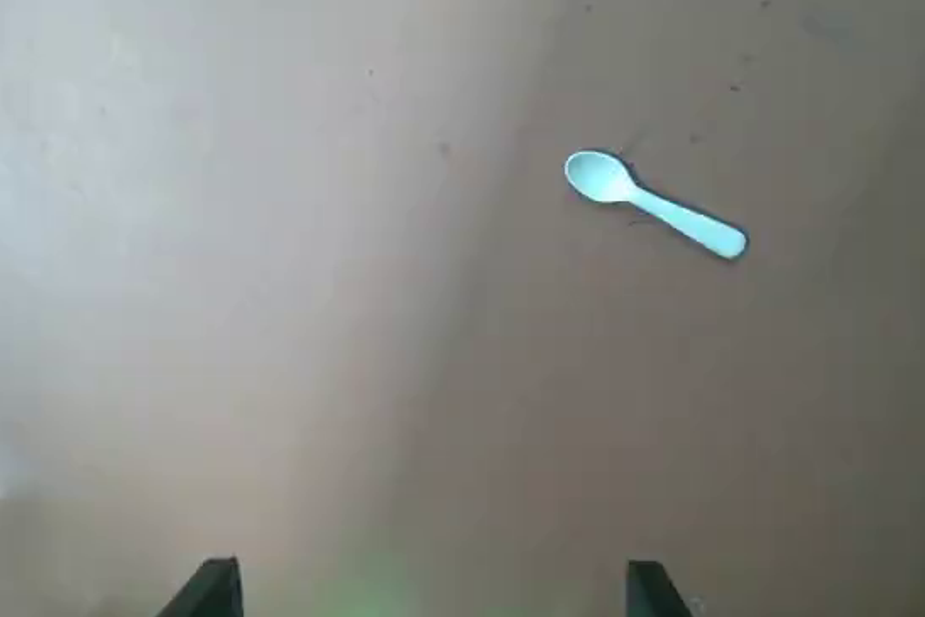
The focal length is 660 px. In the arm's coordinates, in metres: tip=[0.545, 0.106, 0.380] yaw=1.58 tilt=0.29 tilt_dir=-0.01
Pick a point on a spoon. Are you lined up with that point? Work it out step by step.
Spoon: pixel (658, 203)
Going straight down, the gripper lands at: (466, 217)
Error right in the picture: about 0.146 m
Error up in the picture: about 0.009 m
Picture right, in the arm's axes = (cos(yaw), sin(yaw)) = (cos(1.58), sin(1.58)) = (-0.009, 1.000)
Picture up, in the arm's axes = (-sin(yaw), cos(yaw)) = (-1.000, -0.009)
Move = error right * picture right + error up * picture up = 0.146 * (-0.009, 1.000) + 0.009 * (-1.000, -0.009) = (-0.010, 0.146) m
Target = tip + move = (0.545, 0.106) + (-0.010, 0.146) = (0.535, 0.252) m
Distance to move = sqrt((-0.010)^2 + 0.146^2) = 0.146 m
Lined up (within 0.02 m)? 0.146 >= 0.02, so no
